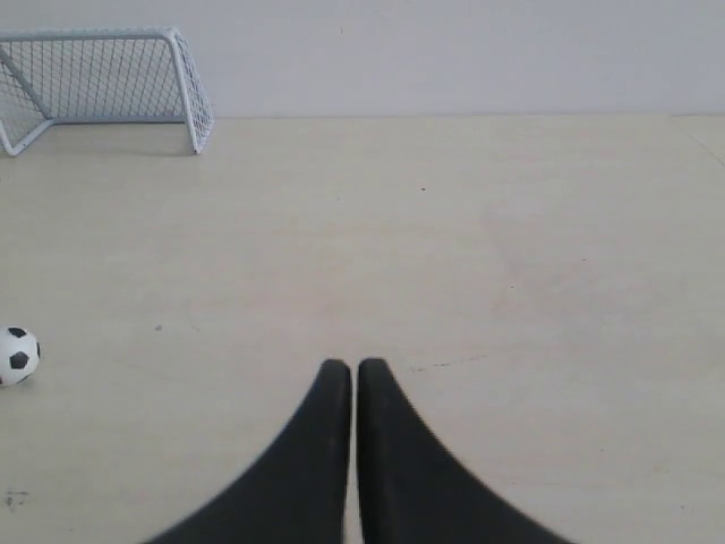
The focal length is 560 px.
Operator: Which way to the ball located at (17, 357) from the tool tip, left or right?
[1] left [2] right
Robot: [1] left
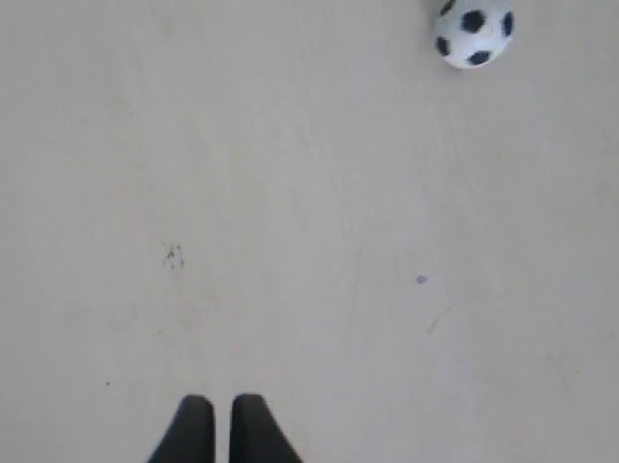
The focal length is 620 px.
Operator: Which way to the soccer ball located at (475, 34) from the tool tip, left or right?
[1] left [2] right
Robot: [2] right
